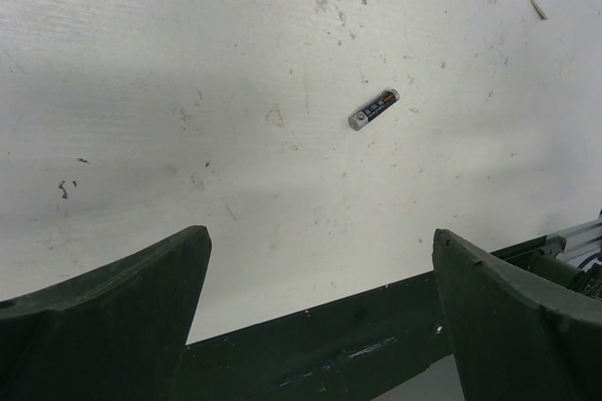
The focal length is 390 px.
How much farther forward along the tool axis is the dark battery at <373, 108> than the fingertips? approximately 13.3 cm
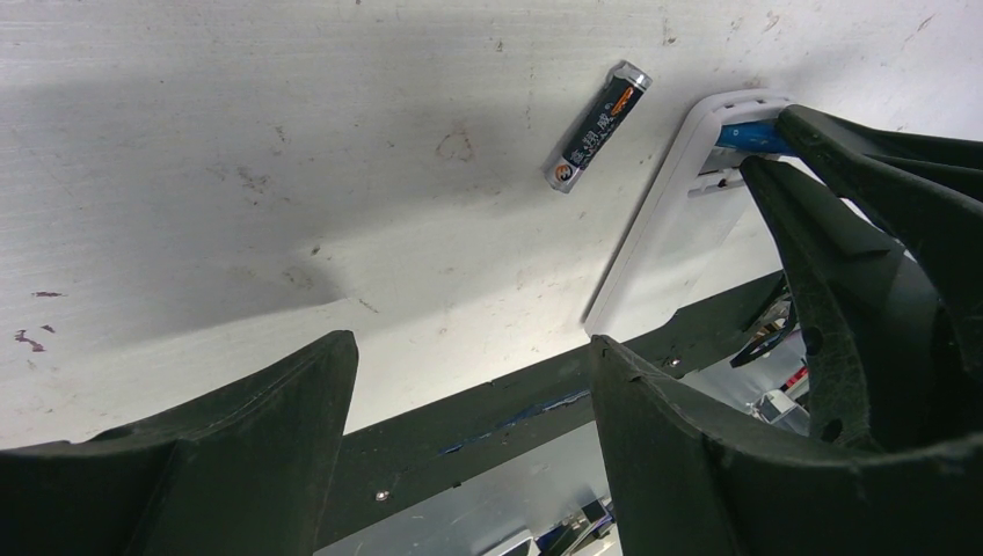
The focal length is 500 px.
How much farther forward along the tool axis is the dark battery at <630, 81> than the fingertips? approximately 5.4 cm
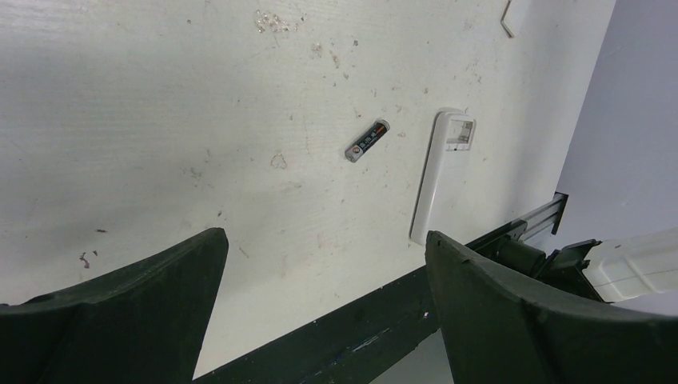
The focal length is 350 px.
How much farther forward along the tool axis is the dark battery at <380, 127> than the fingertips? approximately 12.6 cm
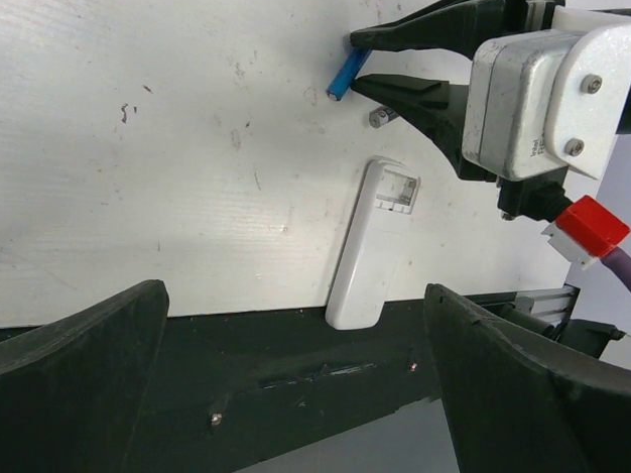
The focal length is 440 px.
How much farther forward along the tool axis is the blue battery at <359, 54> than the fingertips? approximately 18.7 cm
